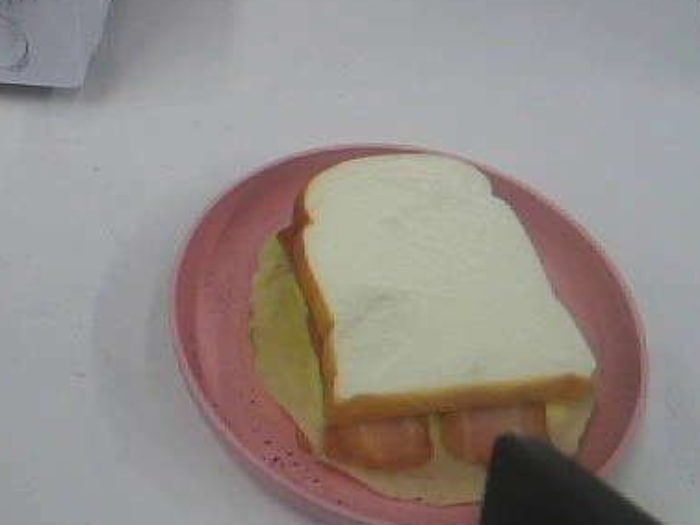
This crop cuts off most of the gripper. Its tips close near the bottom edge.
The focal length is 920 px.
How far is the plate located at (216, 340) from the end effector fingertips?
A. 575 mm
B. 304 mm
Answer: B
